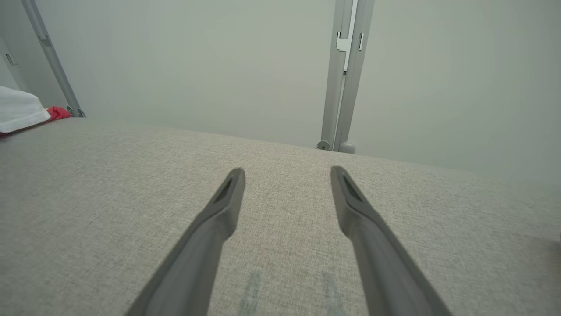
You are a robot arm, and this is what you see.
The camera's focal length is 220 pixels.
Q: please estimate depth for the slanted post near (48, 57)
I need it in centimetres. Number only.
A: 73.3
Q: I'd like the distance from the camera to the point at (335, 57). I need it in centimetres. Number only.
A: 49.8
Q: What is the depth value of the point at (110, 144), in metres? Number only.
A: 0.308
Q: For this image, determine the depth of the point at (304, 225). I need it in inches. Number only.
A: 7.2
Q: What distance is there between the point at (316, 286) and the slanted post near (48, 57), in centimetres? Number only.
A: 113.5
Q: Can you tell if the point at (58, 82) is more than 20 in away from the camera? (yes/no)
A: yes
